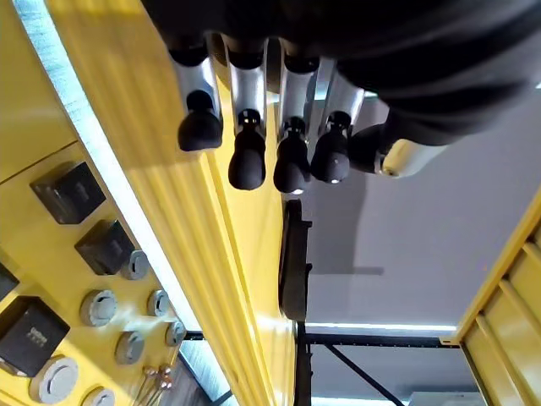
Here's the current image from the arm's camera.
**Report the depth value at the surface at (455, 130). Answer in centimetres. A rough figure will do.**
7

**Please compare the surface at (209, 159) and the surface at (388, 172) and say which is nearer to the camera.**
surface at (388, 172)

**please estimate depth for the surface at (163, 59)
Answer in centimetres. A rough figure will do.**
11

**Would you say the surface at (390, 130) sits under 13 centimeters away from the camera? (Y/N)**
Y

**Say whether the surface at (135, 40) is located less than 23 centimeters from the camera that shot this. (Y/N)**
Y

